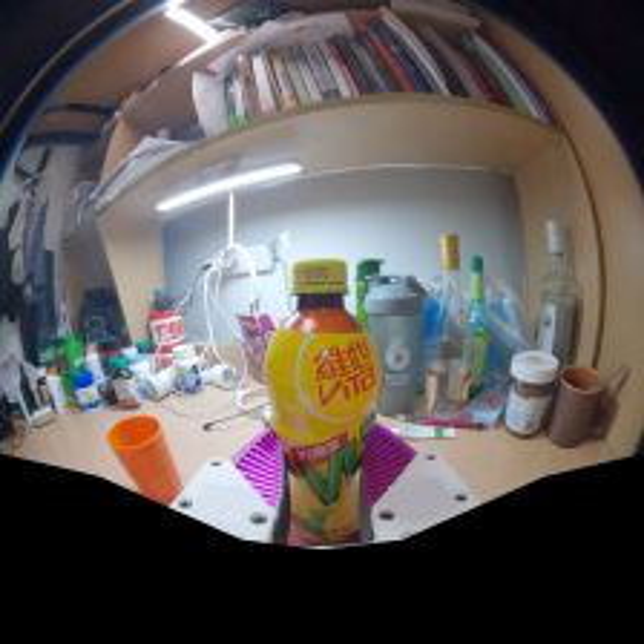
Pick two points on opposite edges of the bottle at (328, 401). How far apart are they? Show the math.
Physical span ≈ 4.2 cm
Endpoints: (271, 401), (375, 401)
Span in pixels = 375 − 271 = 104 px
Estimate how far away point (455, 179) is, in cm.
52.7
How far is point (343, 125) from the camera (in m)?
0.280
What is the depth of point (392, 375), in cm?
36.6
